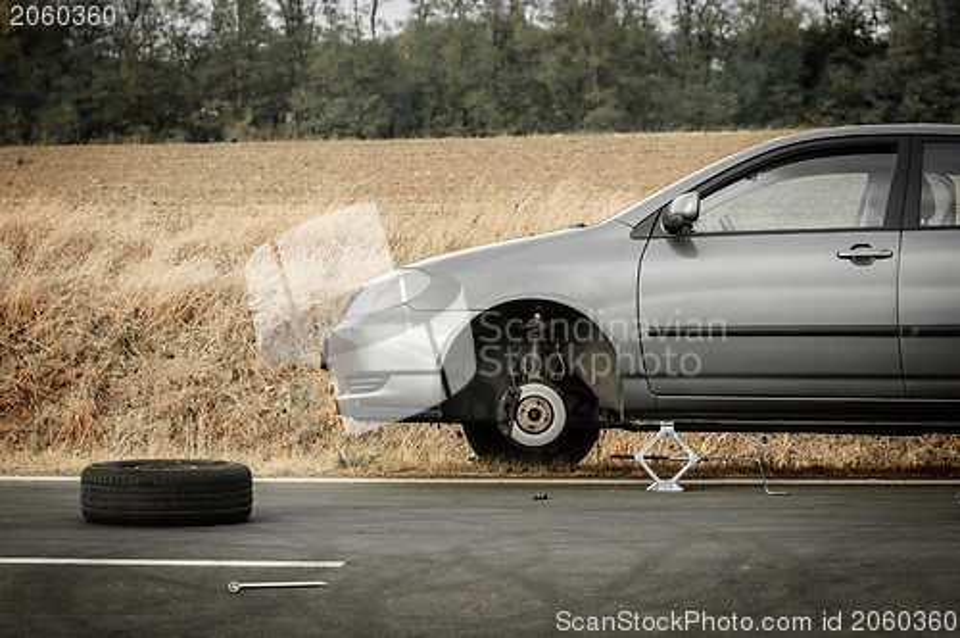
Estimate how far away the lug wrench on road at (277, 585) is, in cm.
1044.6
